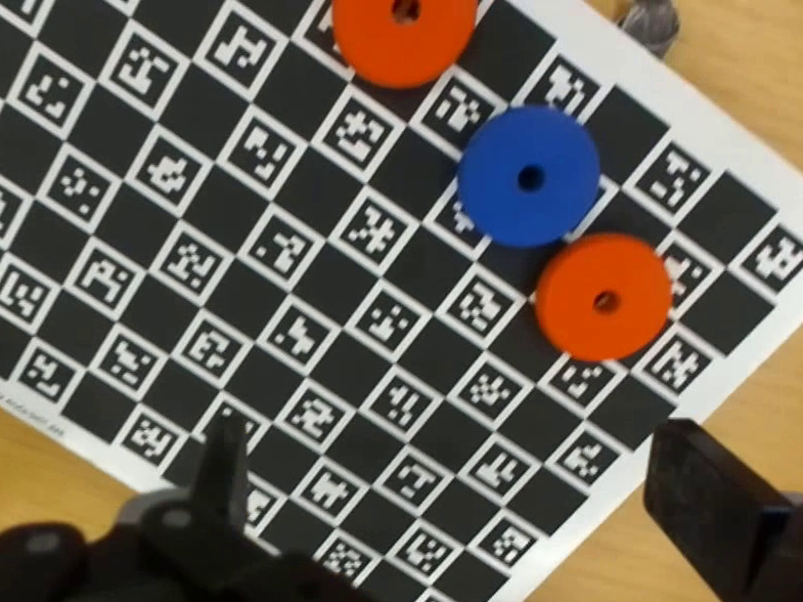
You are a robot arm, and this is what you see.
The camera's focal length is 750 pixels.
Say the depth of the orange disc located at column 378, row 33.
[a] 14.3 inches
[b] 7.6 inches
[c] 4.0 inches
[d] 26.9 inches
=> b
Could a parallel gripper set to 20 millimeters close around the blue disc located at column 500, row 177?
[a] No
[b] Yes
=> a
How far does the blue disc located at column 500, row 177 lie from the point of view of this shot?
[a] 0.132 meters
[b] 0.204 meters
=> b
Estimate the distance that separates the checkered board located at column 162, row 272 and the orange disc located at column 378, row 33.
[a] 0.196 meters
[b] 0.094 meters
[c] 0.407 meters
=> b
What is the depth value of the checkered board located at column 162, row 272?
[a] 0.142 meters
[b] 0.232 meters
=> b
